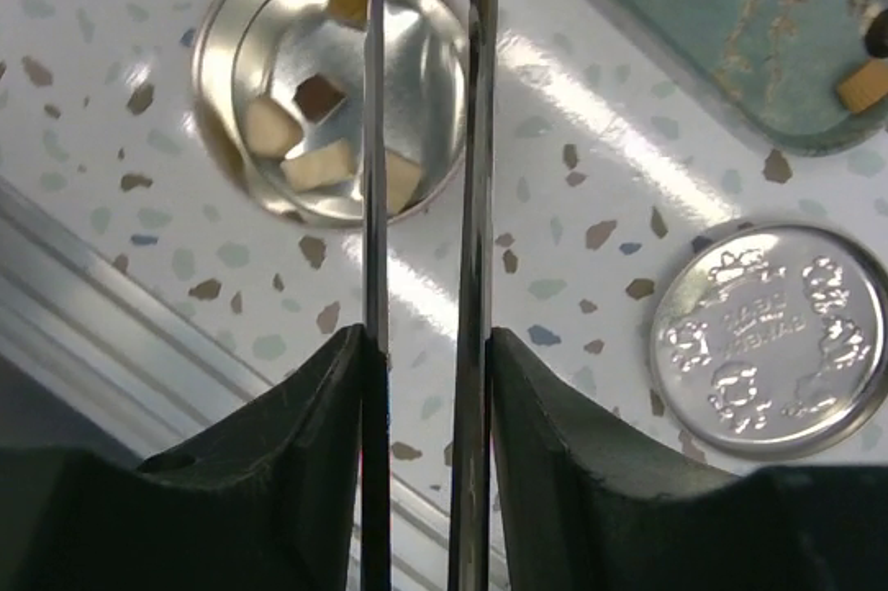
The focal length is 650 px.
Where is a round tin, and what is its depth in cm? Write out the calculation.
Position in the image: (777, 329)
Opposite edges: (690, 429), (866, 253)
Span in pixels = sqrt((866 - 690)**2 + (429 - 253)**2) = 249 px
Physical span ~ 13.7 cm
Distance from the camera = focal length * physical span / span in pixels = 650 * 13.7 / 249 = 35.8 cm
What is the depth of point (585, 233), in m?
0.359
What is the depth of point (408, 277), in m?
0.369
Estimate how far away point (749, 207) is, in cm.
35.2
